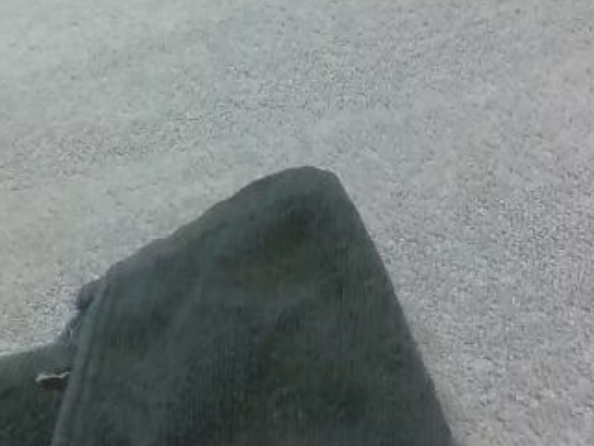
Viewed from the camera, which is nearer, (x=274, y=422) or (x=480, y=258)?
(x=274, y=422)

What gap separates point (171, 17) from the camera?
43.0cm

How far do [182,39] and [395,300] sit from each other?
169 millimetres

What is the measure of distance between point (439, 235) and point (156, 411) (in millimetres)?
111

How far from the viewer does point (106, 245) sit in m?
0.359

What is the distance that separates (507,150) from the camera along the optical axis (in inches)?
14.10

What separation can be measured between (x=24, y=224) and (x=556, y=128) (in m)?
0.174

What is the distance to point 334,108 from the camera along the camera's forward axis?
38.4cm

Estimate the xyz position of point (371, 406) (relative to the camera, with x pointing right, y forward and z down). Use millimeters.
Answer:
(18, 269, 44)

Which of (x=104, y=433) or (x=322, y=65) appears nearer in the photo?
(x=104, y=433)

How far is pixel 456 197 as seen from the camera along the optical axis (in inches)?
13.72

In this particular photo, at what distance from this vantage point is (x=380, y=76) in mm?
390

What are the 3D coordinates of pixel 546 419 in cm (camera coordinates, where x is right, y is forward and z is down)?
(6.5, 29.2, 5.1)

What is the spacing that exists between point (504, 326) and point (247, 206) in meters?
0.079

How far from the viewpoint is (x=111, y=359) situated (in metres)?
0.284

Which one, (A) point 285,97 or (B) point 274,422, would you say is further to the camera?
(A) point 285,97

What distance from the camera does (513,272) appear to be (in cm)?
32.6
